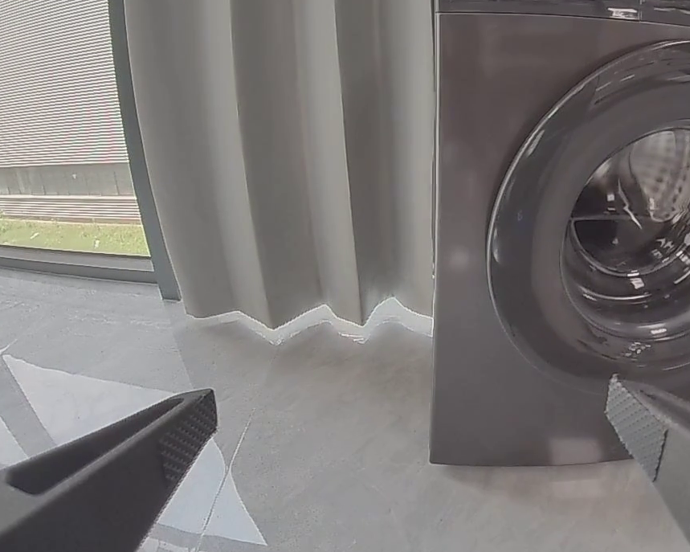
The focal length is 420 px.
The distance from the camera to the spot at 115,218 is 1.416m.
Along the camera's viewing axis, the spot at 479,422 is 0.636m out.
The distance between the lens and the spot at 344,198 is 0.881m.
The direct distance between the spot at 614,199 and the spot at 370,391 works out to 0.629m.
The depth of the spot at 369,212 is 0.922m.
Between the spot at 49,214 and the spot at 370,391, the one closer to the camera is the spot at 370,391.
